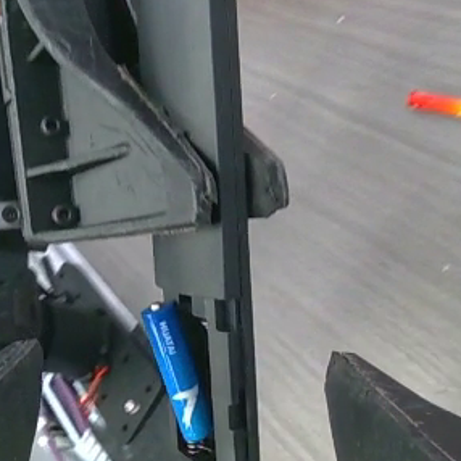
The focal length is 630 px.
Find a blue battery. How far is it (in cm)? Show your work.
Position in the image: (161, 321)
Edges: (156, 303), (203, 440)
Span in the image = √((203 - 156)² + (440 - 303)²) = 145 px
Real span ≈ 4.3 cm
Depth = focal length × real span / span in the image = 630 × 4.3 / 145 = 18.7 cm
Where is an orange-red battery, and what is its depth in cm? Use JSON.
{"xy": [419, 100], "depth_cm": 38.5}
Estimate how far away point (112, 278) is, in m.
0.580
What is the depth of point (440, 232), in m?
0.367
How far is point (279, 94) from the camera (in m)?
0.482
